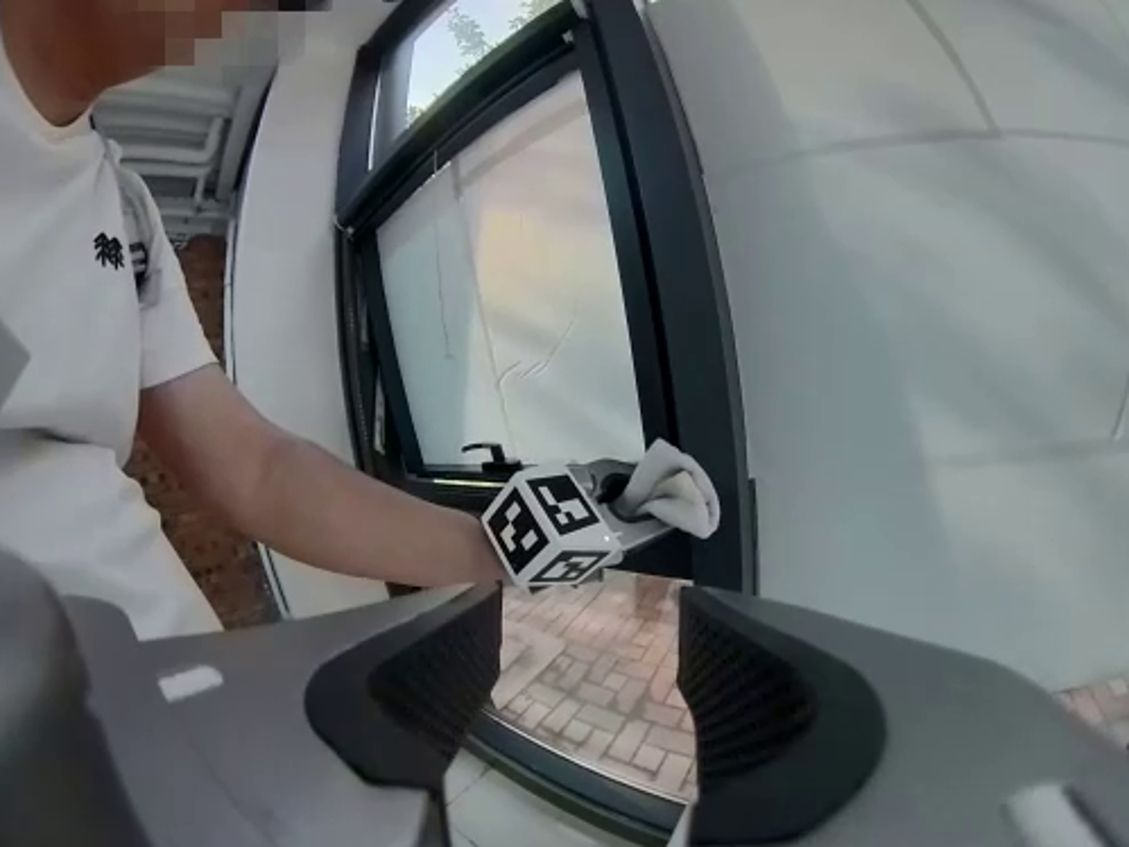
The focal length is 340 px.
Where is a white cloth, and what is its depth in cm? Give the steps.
Position in the image: (673, 490)
Opposite edges: (633, 471), (717, 525)
Size in the image = √((717 - 633)² + (525 - 471)²) = 100 px
Real size ≈ 9.7 cm
Distance = focal length · real size / size in the image = 340 · 9.7 / 100 = 33.0 cm
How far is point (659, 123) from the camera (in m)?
0.322
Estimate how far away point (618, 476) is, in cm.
35.4
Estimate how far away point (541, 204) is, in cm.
54.3
